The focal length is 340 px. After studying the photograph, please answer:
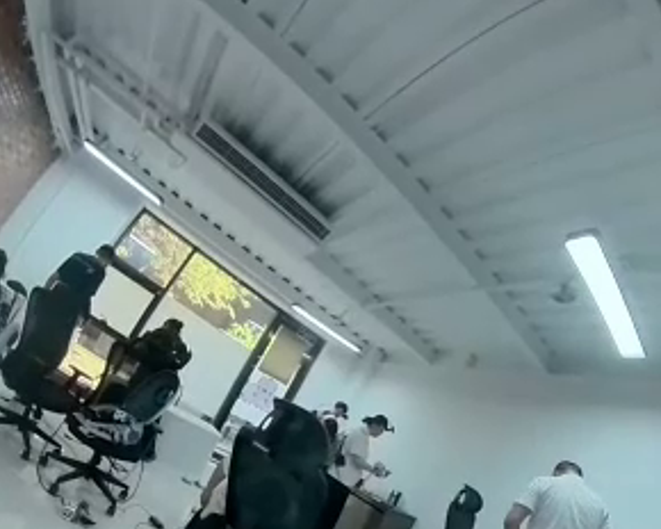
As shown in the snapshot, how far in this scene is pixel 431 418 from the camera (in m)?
3.753

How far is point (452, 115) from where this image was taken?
1.986m

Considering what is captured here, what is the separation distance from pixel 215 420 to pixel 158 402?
3.003 meters

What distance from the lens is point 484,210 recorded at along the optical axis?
2.367 m

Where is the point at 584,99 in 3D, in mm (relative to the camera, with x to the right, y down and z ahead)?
(1150, -907, 1414)

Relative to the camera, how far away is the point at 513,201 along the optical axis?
2147 millimetres

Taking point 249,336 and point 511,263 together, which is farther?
point 249,336

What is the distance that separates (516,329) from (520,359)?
86.0 cm

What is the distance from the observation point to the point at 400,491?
333.1 centimetres

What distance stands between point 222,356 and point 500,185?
461.7 centimetres

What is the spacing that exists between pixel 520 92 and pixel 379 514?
3.723 m

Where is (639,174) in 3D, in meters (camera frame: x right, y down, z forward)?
(1.566, -0.615, 1.427)

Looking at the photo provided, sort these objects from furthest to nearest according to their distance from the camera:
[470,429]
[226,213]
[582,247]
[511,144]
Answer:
[226,213], [470,429], [511,144], [582,247]

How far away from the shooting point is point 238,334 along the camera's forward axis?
17.882 ft

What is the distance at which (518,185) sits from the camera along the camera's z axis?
2039 millimetres

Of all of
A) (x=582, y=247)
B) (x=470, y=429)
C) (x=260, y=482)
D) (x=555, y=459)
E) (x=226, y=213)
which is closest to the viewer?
(x=260, y=482)

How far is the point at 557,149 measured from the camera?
1692mm

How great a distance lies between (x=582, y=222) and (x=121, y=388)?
3.378m

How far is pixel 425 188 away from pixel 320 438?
2.069 meters

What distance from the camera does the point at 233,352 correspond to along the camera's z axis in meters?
5.376

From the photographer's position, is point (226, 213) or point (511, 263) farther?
point (226, 213)

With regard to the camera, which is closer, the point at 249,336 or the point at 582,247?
the point at 582,247

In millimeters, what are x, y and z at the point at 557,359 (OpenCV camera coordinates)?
(2364, 890, 2991)
